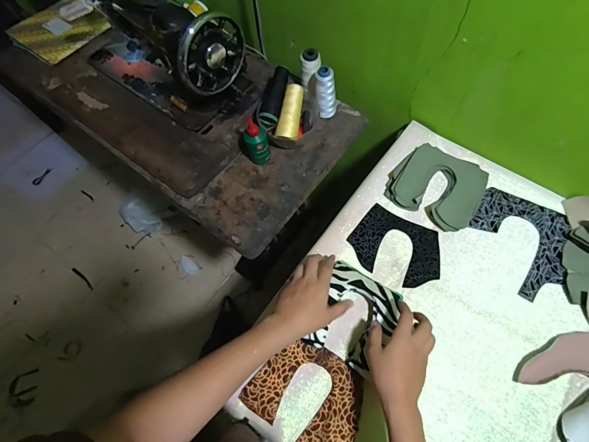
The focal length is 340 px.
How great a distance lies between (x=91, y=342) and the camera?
130.2 cm

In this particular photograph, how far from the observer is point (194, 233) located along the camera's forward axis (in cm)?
140.6

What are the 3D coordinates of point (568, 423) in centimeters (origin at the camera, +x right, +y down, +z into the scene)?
(37.1, 27.2, 44.5)

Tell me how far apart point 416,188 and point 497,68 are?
0.229 m

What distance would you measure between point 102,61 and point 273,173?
49.4 cm

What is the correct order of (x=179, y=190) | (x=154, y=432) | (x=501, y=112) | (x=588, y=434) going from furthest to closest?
(x=179, y=190), (x=501, y=112), (x=588, y=434), (x=154, y=432)

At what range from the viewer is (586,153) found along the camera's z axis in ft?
1.613

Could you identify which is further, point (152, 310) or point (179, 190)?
point (152, 310)

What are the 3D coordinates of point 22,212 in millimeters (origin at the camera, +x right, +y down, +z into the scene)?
(-1191, -43, 1612)

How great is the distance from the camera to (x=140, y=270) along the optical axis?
1376mm

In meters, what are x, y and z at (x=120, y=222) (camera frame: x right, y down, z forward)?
(-0.704, -0.001, 1.463)

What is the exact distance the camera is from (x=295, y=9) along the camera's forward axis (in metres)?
0.670

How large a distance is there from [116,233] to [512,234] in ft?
4.601

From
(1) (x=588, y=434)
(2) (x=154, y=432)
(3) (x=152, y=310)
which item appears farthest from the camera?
(3) (x=152, y=310)

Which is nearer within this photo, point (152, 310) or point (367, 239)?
point (367, 239)

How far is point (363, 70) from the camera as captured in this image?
681mm

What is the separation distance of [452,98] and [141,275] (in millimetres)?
1247

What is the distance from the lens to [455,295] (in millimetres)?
543

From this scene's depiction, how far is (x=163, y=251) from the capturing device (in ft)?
4.589

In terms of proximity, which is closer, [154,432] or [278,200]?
[154,432]

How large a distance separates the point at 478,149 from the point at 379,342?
42.6 cm

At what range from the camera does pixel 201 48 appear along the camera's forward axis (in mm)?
557

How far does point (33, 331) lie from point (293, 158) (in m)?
1.238
